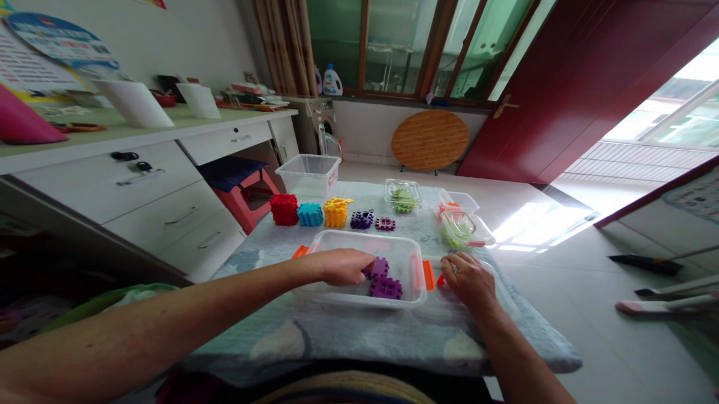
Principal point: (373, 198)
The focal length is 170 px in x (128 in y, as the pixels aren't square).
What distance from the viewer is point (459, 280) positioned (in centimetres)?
30.5

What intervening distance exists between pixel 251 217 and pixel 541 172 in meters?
3.27

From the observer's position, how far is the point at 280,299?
30.4cm

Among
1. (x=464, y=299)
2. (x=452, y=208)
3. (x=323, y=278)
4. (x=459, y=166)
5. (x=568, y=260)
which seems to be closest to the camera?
(x=323, y=278)

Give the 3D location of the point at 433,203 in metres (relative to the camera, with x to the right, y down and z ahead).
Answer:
(0.215, 0.022, 0.630)

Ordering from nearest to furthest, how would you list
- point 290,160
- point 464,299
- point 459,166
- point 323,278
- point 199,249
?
point 323,278, point 464,299, point 290,160, point 199,249, point 459,166

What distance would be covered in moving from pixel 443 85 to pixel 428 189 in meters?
2.82

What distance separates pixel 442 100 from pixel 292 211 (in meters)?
2.14

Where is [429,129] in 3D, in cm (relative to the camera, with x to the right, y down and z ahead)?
(56.4, -94.2, 177.8)

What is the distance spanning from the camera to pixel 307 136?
1.33m

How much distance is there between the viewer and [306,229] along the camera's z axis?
458mm

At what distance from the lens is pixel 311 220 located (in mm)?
448

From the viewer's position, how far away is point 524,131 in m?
1.79

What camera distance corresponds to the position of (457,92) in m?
1.84

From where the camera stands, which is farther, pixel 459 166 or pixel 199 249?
pixel 459 166

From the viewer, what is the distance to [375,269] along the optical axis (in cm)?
34.7

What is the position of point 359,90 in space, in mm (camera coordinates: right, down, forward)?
(-156, -1470, 1775)

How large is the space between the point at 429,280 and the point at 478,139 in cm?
217.9

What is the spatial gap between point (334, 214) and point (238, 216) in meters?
0.74

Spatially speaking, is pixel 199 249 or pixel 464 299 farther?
pixel 199 249

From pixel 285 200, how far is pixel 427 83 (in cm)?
206.1

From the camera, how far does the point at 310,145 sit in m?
1.39

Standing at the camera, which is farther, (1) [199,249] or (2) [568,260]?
(2) [568,260]
